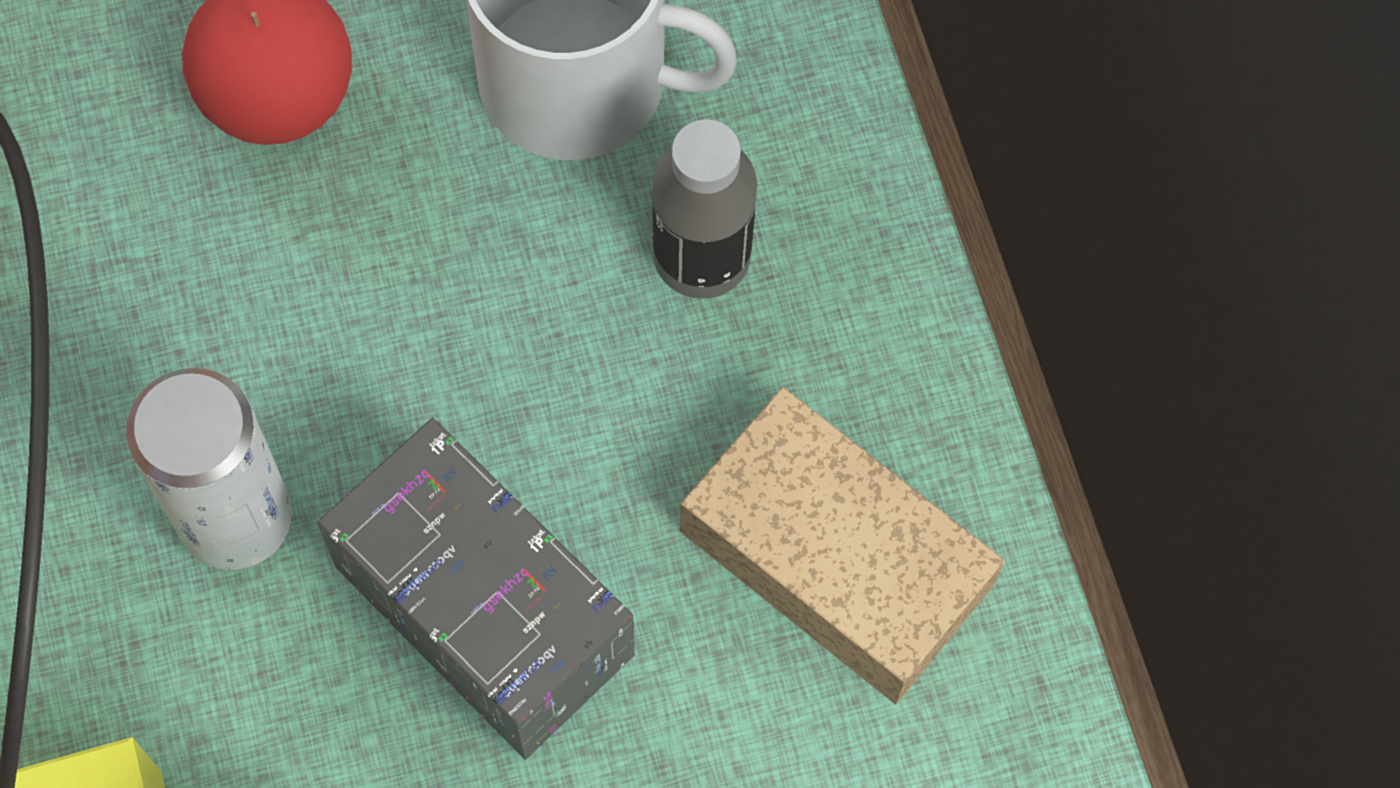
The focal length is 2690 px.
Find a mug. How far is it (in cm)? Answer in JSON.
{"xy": [588, 83], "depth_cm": 123.3}
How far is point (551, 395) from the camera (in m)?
1.268
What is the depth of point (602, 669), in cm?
119.3
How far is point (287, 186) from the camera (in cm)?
130.2
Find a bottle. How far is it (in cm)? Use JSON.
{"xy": [703, 211], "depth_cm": 120.0}
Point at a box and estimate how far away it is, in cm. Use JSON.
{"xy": [839, 544], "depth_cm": 119.8}
